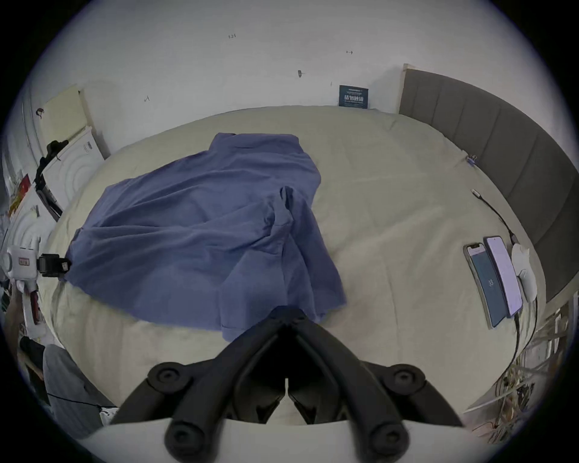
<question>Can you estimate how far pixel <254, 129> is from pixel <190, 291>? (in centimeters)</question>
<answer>48.5 centimetres</answer>
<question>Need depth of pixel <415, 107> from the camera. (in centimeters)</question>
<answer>54.3 centimetres</answer>
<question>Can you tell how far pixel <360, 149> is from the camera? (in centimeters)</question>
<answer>33.8 centimetres</answer>
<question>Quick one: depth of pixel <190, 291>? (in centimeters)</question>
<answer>16.1 centimetres</answer>
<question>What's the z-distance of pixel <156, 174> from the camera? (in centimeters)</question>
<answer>30.0 centimetres</answer>
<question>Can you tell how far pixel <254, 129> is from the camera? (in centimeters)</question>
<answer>46.1 centimetres</answer>
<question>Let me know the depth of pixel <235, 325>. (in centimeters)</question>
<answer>13.9 centimetres</answer>
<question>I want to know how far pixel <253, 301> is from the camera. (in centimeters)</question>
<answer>15.1 centimetres</answer>
